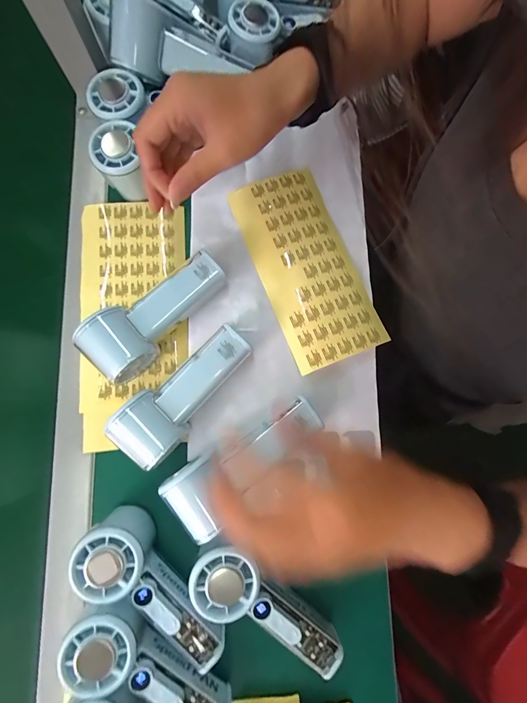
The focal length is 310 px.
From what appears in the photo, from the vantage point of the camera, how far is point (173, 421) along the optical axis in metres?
0.291

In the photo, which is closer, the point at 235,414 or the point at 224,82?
the point at 224,82

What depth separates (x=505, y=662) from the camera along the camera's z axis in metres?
0.574

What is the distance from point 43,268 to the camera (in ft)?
3.284

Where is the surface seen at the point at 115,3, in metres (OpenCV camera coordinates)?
(-0.147, -0.346, 0.311)

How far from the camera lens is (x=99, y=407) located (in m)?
0.327

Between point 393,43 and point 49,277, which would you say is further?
point 49,277

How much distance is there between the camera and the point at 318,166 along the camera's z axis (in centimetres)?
37.6

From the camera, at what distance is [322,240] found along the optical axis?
345mm

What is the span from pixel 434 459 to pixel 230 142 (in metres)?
0.564

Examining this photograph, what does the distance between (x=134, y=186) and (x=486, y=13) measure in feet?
1.247

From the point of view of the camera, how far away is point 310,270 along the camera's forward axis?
33.5 centimetres

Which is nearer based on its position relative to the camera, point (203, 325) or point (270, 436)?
point (270, 436)

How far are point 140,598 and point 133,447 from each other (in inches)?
4.96

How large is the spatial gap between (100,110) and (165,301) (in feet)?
0.681

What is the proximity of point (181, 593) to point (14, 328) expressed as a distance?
1145mm

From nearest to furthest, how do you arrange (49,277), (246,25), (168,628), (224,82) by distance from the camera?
(224,82)
(168,628)
(246,25)
(49,277)

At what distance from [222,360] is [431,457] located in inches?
17.87

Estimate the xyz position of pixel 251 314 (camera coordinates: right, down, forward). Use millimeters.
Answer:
(-13, -39, 335)

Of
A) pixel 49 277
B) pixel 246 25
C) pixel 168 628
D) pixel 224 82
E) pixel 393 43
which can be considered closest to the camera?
pixel 224 82

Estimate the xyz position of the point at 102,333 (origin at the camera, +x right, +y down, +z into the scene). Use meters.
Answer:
(-0.144, -0.016, 0.280)

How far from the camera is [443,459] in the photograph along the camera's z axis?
54.0 centimetres

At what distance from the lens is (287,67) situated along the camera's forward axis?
237 mm
